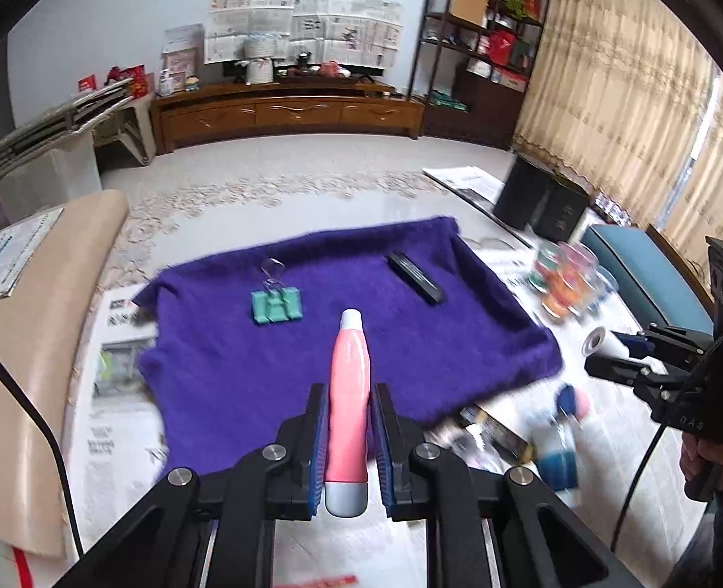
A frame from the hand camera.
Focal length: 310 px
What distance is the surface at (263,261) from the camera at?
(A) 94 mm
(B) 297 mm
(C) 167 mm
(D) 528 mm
B
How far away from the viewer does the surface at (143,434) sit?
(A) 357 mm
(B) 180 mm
B
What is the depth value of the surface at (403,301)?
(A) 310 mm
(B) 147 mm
A
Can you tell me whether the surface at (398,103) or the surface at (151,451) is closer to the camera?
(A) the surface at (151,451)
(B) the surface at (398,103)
A
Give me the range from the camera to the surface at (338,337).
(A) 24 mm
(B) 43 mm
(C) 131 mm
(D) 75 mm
C
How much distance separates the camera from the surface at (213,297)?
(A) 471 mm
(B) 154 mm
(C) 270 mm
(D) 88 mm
C
